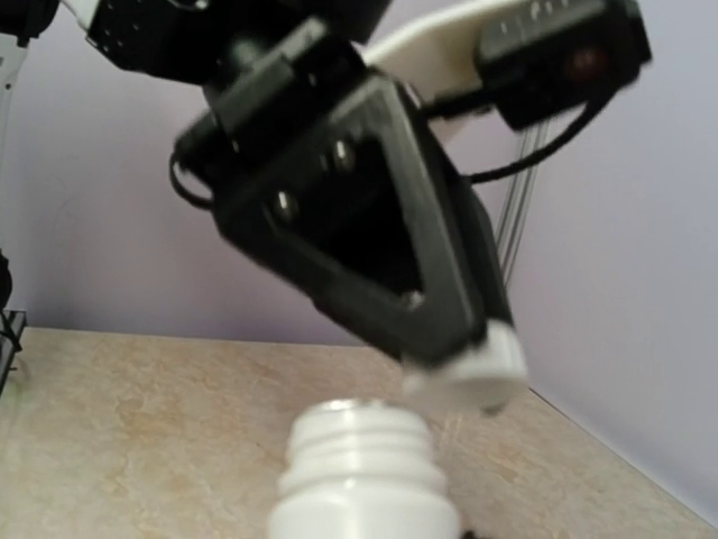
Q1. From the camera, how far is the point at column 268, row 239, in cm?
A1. Estimated at 15.3cm.

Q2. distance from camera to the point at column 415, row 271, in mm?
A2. About 188mm.

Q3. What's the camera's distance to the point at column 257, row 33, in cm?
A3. Estimated at 24.4cm.

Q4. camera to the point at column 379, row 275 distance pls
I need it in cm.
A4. Maybe 18.7cm.

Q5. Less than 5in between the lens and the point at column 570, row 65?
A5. No.

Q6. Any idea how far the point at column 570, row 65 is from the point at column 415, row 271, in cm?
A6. That's roughly 8.2cm.

